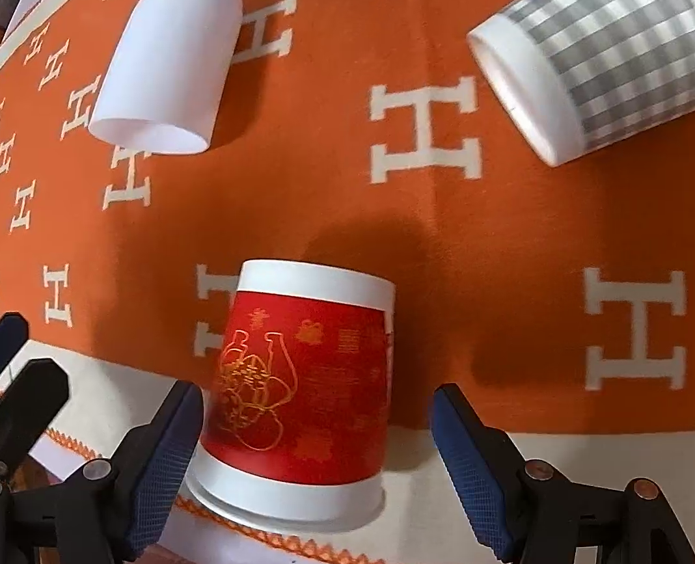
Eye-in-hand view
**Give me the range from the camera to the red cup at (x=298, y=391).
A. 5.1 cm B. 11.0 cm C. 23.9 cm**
B.

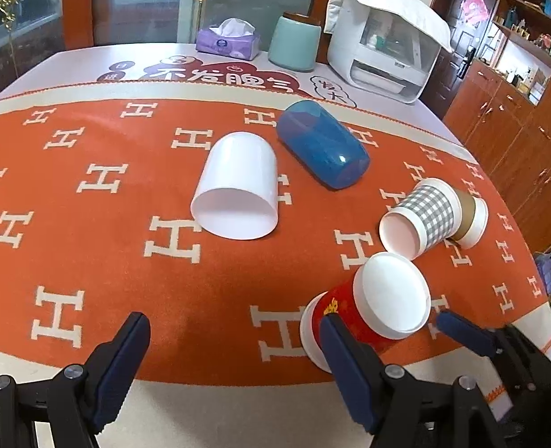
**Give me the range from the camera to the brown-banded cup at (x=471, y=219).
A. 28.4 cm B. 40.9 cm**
A.

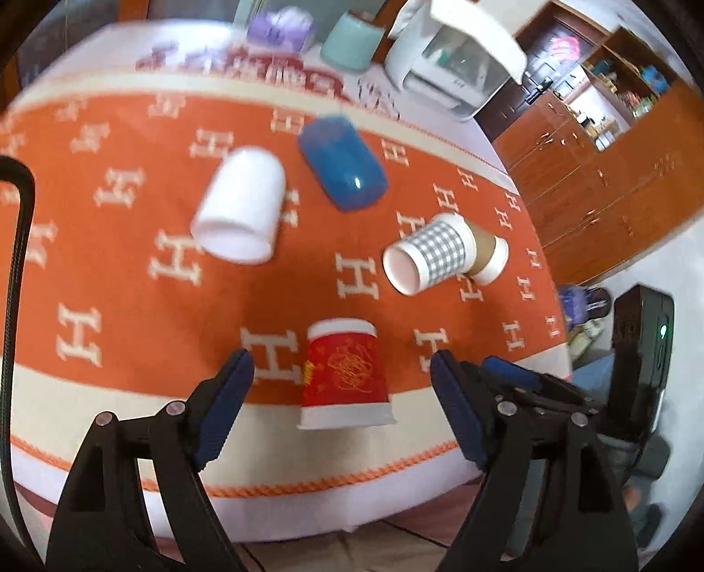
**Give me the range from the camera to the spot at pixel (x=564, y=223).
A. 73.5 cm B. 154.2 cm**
B.

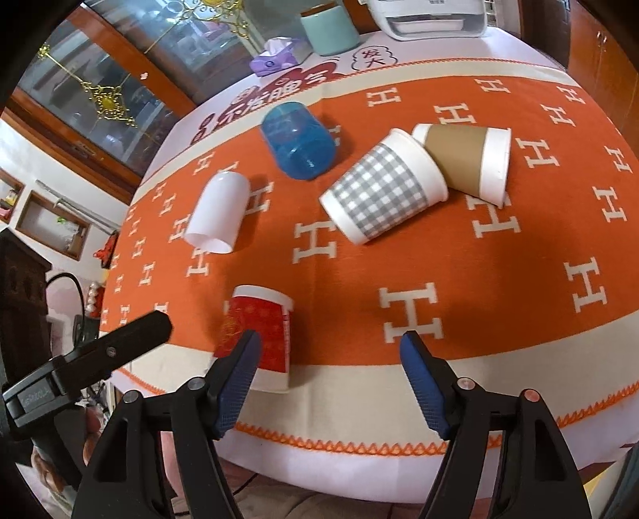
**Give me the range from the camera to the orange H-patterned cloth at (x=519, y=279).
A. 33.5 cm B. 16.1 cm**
B.

